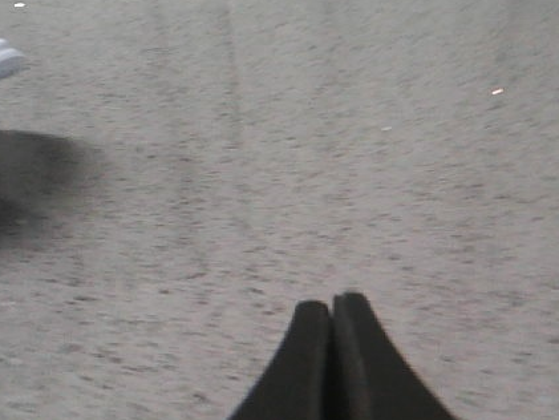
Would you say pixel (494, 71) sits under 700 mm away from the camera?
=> Yes
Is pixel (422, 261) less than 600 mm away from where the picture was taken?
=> Yes
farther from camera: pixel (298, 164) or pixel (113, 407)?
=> pixel (298, 164)
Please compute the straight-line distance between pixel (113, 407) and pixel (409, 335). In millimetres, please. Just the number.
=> 103
